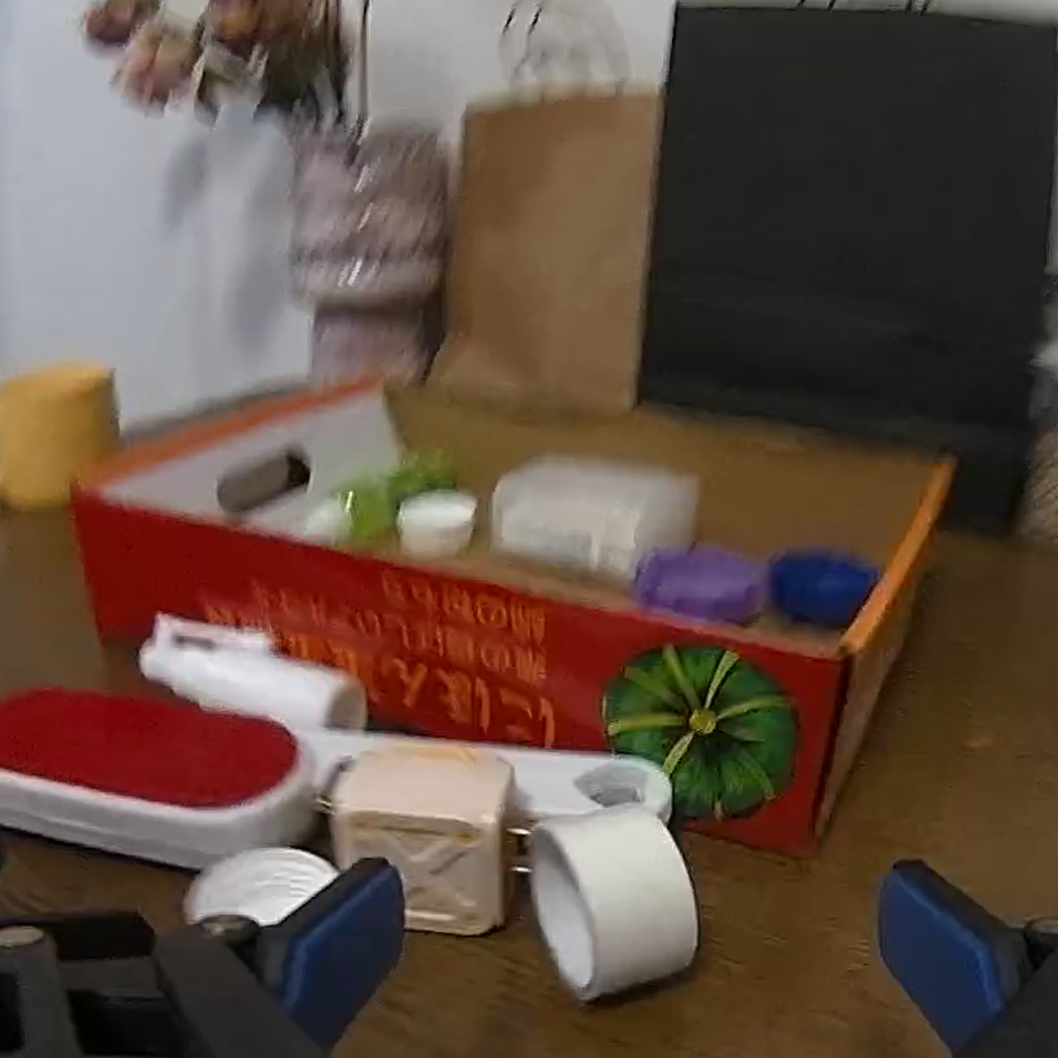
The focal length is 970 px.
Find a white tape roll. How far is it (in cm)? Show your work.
Position in the image: (616, 902)
Edge pixels: (592, 813), (635, 986)
Size in the image = sqrt((635 - 592)^2 + (986 - 813)^2) = 178 px
True size: about 4.2 cm
Depth = focal length * true size / size in the image = 970 * 4.2 / 178 = 22.9 cm
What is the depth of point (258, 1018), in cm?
7.5
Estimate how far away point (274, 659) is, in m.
0.316
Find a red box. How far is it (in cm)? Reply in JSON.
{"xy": [487, 645], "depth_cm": 29.0}
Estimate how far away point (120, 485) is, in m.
0.375
